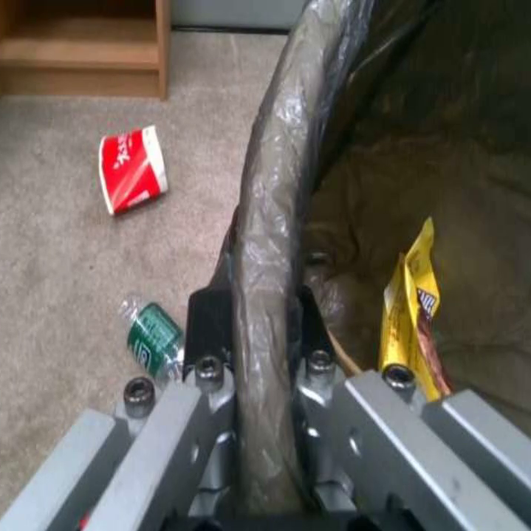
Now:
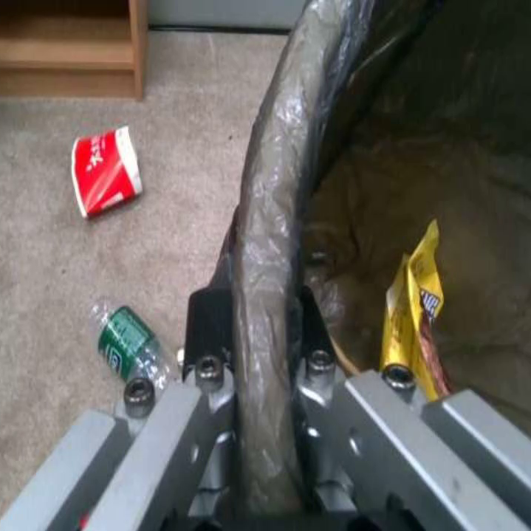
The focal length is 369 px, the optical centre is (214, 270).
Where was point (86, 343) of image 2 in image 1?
[114, 338]
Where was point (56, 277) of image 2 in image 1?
[84, 272]
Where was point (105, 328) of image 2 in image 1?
[134, 324]
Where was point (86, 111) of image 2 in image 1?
[110, 110]
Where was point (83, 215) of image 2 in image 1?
[109, 212]
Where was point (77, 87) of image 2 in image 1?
[102, 86]
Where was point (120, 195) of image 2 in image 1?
[146, 193]
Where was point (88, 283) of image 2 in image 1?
[115, 279]
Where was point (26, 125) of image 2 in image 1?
[53, 123]
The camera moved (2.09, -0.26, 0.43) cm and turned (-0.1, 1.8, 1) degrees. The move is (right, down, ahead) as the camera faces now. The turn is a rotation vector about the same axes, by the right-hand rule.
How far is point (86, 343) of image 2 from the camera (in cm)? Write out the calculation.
Match in image 1: (114, 338)
Lens distortion: small, but non-square pixels can throw off triangulation
Estimated depth ≈ 50.7 cm
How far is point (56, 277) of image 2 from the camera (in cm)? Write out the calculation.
Match in image 1: (84, 272)
Lens distortion: small
Corrected for the turn = (84, 272) rotated by (0.1, -1.8, -1) degrees = (71, 274)
Disparity in x = 71 - 56 = 15 px
Pixels from centre = 71 - 214 = -143 px
Depth = (focal length * move right - pixels from centre * move ahead) / disparity = (369 * 2.09 - (-143) * 0.43) / 15 = (771.21 - (-61.49)) / 15 = 832.7 / 15 = 55.5 cm
